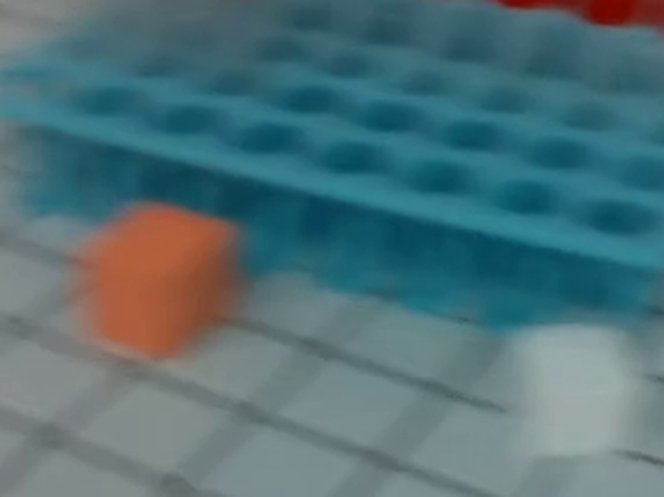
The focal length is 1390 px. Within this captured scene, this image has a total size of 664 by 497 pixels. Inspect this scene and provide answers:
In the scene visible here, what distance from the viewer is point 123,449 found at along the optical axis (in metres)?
0.401

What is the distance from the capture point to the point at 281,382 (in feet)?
1.397

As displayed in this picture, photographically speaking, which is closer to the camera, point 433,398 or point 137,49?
point 433,398

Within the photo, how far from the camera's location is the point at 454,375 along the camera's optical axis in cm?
42.9

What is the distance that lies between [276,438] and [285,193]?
0.283ft

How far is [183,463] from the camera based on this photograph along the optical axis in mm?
396

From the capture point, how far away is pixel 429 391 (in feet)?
1.388

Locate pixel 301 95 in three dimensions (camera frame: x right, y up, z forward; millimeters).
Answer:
(-10, 51, 480)

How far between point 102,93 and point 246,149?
5.9cm

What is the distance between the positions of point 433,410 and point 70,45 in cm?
19.7

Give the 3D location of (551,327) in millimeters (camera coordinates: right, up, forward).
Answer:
(68, -24, 429)

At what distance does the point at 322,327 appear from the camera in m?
0.449

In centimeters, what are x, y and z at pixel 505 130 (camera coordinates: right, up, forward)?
(5.7, 3.8, 45.9)

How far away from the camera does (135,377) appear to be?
16.84 inches

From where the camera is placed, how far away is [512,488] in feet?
1.273

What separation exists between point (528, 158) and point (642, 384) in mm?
82

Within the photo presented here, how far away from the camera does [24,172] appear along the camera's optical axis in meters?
0.526

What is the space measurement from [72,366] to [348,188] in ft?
0.332

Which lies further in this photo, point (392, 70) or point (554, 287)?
point (392, 70)

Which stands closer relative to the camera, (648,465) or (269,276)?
(648,465)

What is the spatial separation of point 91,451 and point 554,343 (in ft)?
0.450
